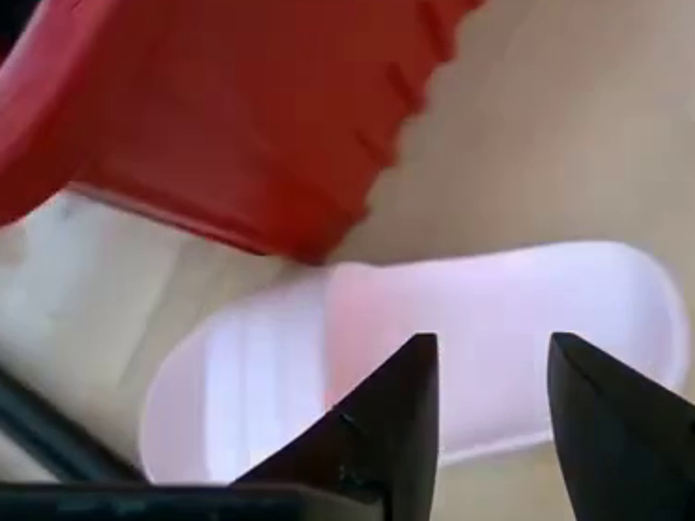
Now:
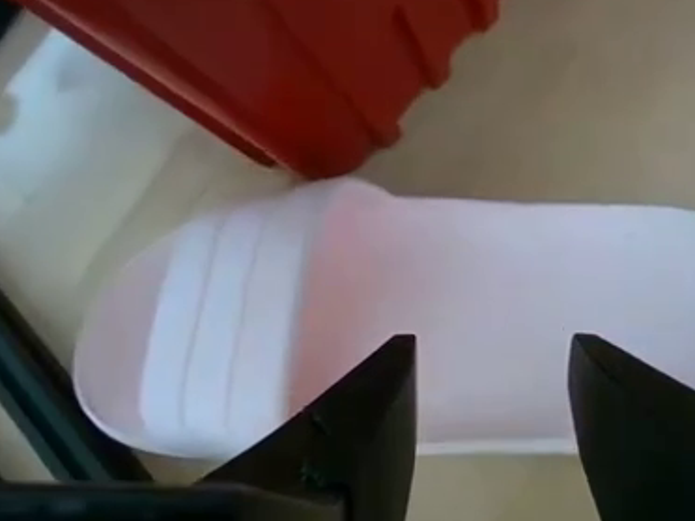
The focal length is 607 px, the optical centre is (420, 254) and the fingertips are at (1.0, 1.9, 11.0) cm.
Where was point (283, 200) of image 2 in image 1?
[289, 286]
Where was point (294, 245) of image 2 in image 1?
[311, 320]
